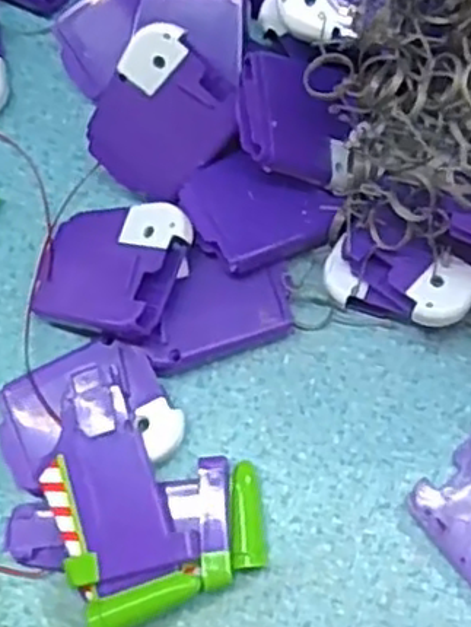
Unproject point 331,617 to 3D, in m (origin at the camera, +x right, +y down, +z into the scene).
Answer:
(0.034, 0.106, 0.303)

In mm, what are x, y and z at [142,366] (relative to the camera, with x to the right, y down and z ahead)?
(-34, 20, 332)

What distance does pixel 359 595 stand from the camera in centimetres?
30.4

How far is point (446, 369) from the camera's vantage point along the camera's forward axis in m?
0.325

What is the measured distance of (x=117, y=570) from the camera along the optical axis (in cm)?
30.4

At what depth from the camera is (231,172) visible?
1.133 ft

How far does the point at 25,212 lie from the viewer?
1.232ft

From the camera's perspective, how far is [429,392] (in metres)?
0.324

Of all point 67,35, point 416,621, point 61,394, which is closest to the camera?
point 416,621

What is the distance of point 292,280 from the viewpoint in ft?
1.132

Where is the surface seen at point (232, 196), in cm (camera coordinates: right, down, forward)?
(-0.1, -4.6, 34.2)

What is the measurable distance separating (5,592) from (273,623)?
9.6cm

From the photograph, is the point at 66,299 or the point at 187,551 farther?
the point at 66,299

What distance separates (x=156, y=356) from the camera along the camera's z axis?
0.332m

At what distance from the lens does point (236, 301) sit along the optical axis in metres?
0.338

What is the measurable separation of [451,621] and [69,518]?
0.451 feet

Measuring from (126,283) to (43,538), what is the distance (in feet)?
0.312

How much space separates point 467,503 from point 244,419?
0.088 m

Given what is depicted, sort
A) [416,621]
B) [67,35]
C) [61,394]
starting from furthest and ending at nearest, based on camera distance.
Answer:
[67,35]
[61,394]
[416,621]

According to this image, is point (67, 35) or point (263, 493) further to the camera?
point (67, 35)

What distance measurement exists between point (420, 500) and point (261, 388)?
0.073 m

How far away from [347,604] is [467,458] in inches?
2.62

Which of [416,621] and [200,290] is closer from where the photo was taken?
[416,621]
